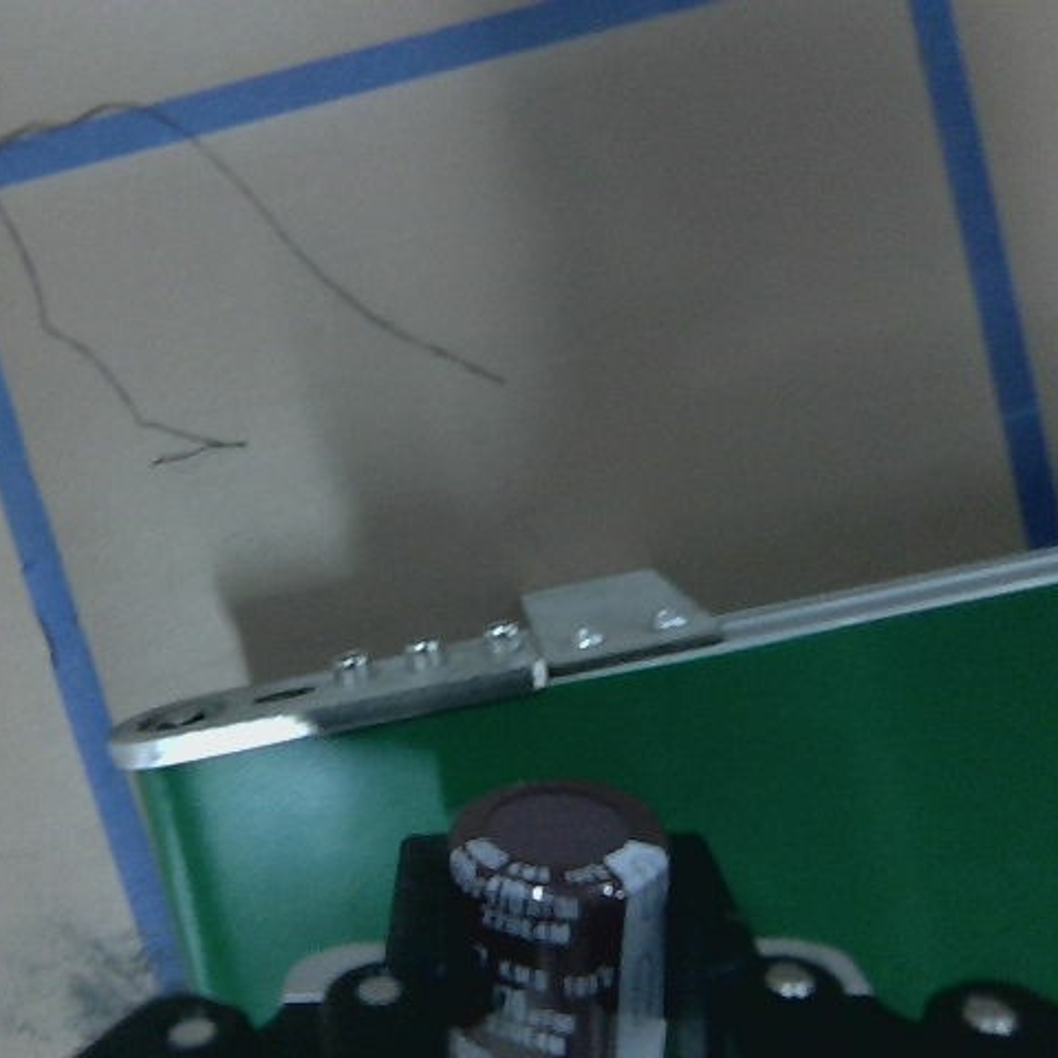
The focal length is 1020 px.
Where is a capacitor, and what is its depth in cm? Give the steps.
Location: (560, 865)
Opposite edges: (466, 920), (664, 920)
Size in the image = 664 − 466 = 198 px
Physical size ≈ 2.6 cm
Distance from the camera = focal length × physical size ÷ size in the image = 1020 × 2.6 ÷ 198 = 13.4 cm
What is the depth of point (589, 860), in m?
0.135
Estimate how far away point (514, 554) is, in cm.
25.8
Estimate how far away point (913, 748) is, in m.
0.201
